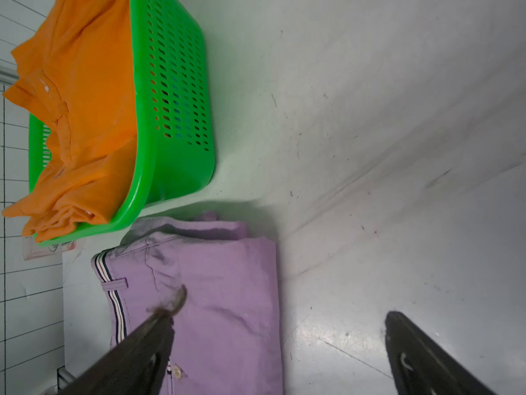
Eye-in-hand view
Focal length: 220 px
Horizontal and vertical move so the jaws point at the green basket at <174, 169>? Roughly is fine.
4 in left and 1 in up to line up with the green basket.
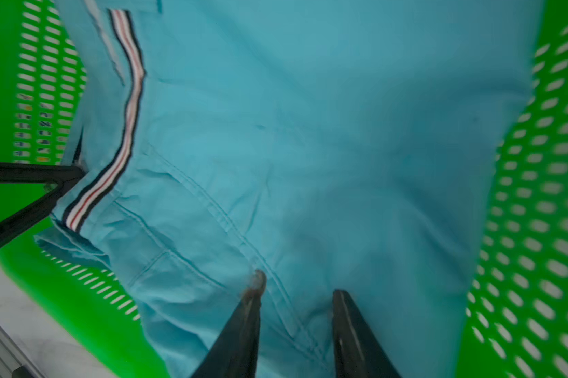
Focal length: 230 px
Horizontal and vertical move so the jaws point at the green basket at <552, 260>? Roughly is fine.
4 in right and 1 in up to line up with the green basket at <552, 260>.
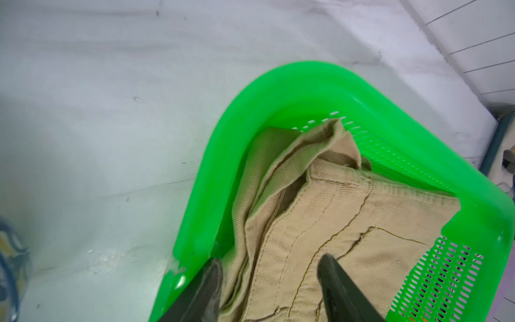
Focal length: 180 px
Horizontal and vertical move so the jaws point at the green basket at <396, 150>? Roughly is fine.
5 in right and 1 in up to line up with the green basket.
